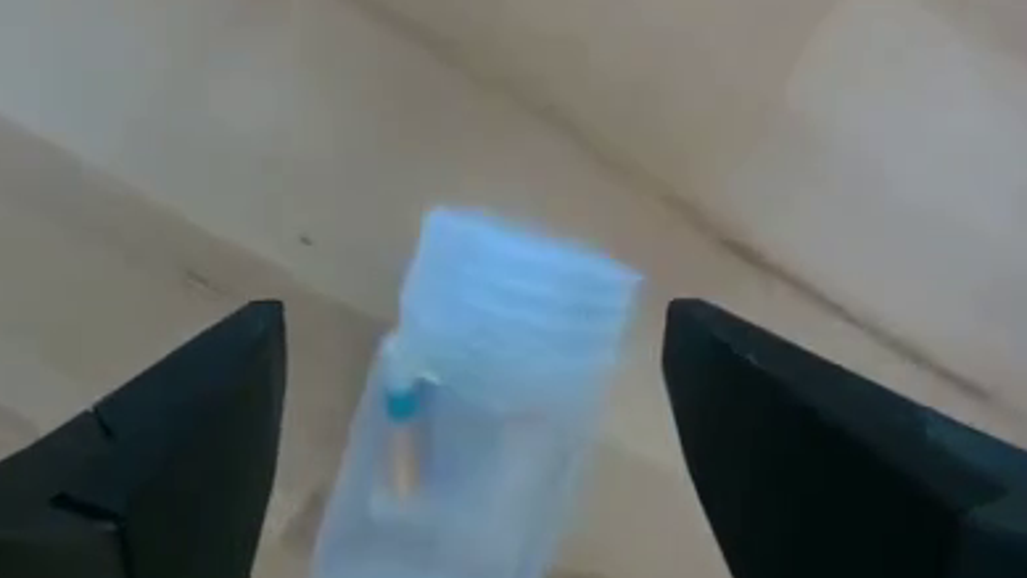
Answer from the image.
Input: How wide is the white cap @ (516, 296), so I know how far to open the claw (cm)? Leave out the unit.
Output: 3.7
